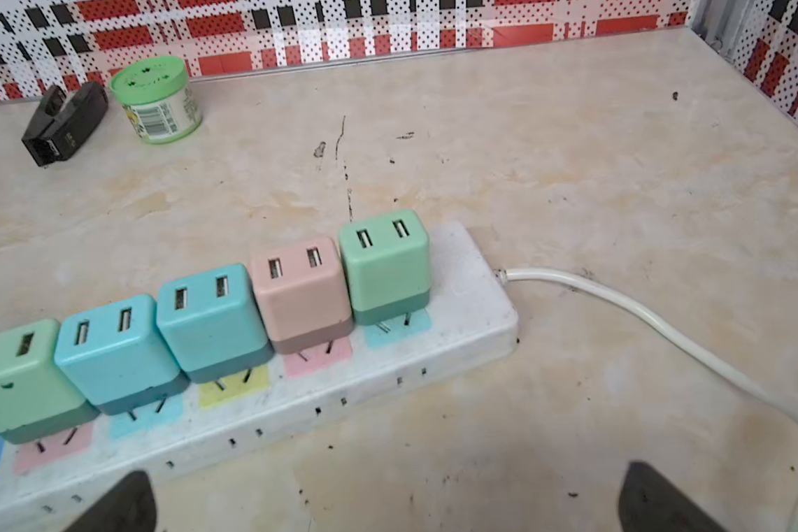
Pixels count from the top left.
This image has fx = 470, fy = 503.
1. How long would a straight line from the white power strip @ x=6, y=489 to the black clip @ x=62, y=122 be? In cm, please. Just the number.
34.0
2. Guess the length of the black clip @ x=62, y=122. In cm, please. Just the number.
9.7
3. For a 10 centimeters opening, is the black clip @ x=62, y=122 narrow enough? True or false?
true
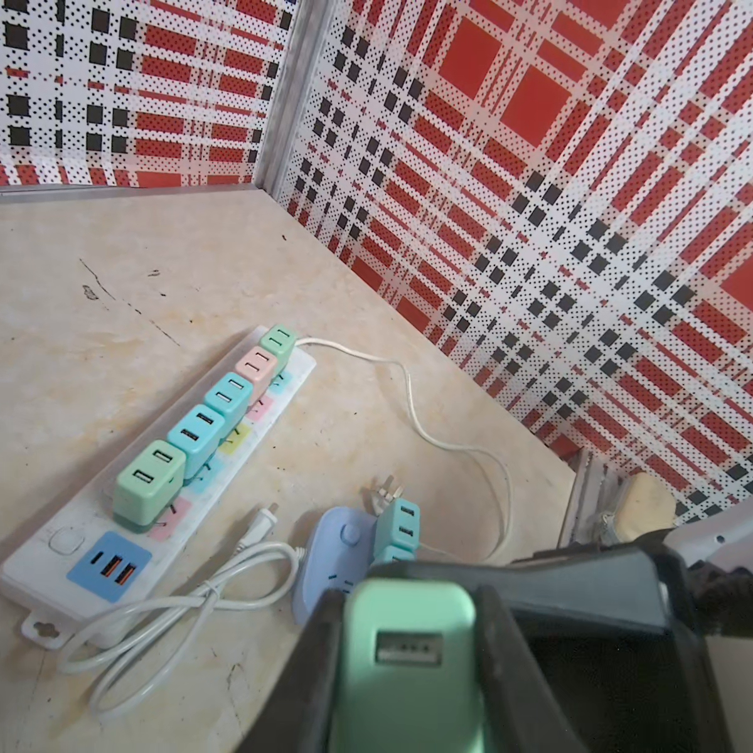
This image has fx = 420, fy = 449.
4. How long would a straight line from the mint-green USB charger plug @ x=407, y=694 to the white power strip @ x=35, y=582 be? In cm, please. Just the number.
28.8
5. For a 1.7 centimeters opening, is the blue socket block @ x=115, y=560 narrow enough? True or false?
false
